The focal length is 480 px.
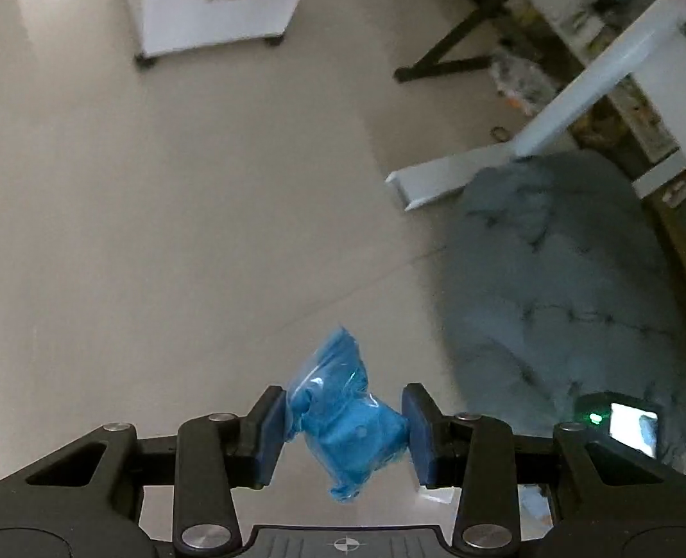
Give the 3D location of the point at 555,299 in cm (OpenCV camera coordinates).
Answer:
(31.6, 3.0, 66.6)

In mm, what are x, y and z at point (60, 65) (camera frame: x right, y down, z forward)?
(-441, -332, 597)

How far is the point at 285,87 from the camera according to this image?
72.3 cm

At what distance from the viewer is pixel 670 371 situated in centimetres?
71.3

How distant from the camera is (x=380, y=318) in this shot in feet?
2.096

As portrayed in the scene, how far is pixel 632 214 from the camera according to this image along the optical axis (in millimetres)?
814

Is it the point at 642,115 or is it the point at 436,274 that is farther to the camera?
the point at 642,115

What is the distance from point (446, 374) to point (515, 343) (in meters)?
0.104

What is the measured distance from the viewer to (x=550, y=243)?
701 mm

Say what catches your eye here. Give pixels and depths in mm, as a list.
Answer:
- crumpled blue bag (347,424): 133 mm
- white table leg (572,106): 666 mm
- black stand (494,2): 750 mm

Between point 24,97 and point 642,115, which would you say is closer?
point 24,97

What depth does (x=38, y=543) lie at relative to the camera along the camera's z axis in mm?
51

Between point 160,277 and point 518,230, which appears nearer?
point 160,277

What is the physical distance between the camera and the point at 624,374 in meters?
0.663

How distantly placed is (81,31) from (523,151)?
31.16 inches

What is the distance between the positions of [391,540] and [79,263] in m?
0.570

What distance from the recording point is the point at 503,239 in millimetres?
685
